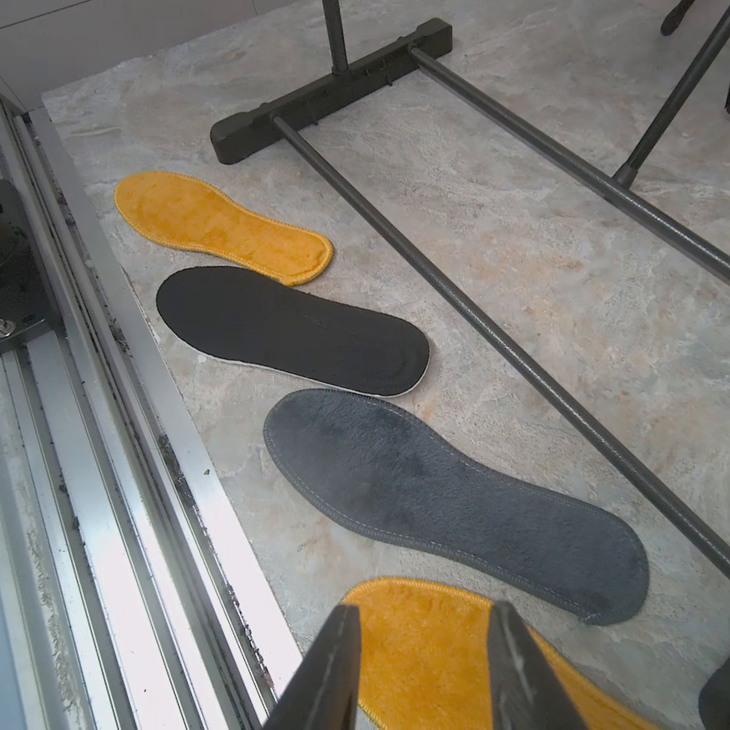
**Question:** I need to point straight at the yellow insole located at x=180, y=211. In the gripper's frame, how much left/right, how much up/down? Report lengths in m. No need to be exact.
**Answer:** Go 0.24 m left and 0.05 m up.

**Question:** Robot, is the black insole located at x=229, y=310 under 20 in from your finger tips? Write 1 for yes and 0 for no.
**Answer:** 1

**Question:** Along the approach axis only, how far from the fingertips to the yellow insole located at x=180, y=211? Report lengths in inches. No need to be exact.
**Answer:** Around 14 in forward.

